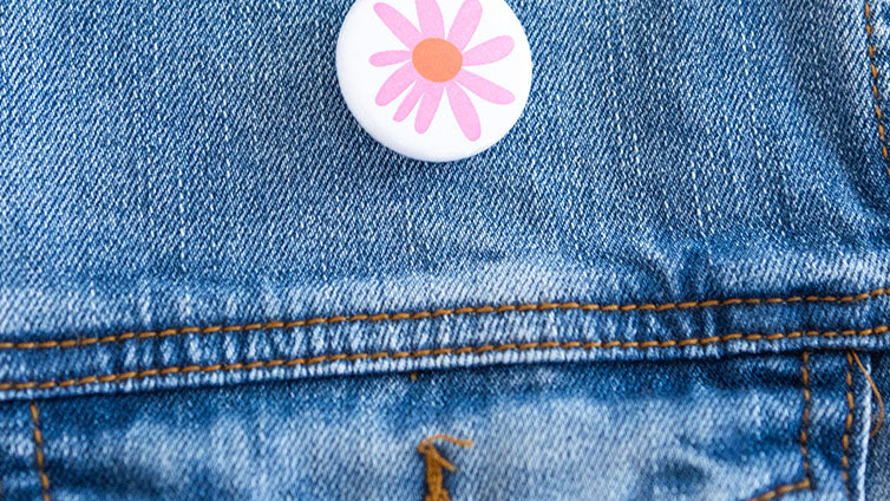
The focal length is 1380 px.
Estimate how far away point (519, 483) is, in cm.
18.4
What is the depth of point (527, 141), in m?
0.196
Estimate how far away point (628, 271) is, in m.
0.191
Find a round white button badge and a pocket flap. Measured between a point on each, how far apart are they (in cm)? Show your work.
Round white button badge: pixel (433, 64), depth ~ 19.1 cm
Pocket flap: pixel (355, 480), depth ~ 18.4 cm
Offset in the image plane ~ 5.6 cm
Depth offset = 19.1 - 18.4 = 0.7 cm
Total distance = sqrt(offset in the image plane**2 + depth offset**2) = sqrt(5.6**2 + 0.7**2) = 5.6 cm
